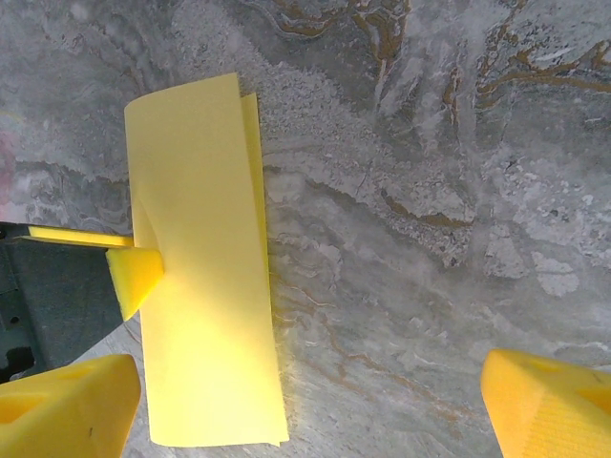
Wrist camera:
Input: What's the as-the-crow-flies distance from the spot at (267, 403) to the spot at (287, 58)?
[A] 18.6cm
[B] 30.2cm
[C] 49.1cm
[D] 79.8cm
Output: A
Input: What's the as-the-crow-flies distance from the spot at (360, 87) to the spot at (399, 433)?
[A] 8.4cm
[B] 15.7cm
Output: B
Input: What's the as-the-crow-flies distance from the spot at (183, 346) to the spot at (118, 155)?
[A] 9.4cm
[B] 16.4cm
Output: B
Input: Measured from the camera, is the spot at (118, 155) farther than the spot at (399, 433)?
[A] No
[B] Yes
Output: B
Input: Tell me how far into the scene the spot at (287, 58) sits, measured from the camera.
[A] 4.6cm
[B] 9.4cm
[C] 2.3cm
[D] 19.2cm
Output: D
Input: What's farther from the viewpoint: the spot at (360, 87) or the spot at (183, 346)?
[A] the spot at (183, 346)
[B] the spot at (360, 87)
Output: A
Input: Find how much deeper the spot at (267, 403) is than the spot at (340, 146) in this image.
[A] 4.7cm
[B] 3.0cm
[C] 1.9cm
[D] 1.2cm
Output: B
